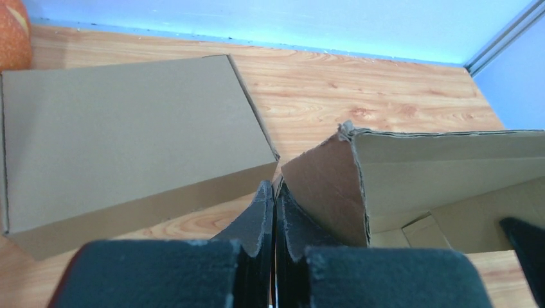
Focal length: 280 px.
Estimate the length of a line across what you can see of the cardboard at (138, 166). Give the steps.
Physical size: about 20.0 cm
Edges: (131, 64), (143, 227)
Size in pixels = sqrt((143 - 131)^2 + (227 - 64)^2) = 163 px
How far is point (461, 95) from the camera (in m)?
0.62
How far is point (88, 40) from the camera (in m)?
0.42
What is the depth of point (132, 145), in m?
0.29
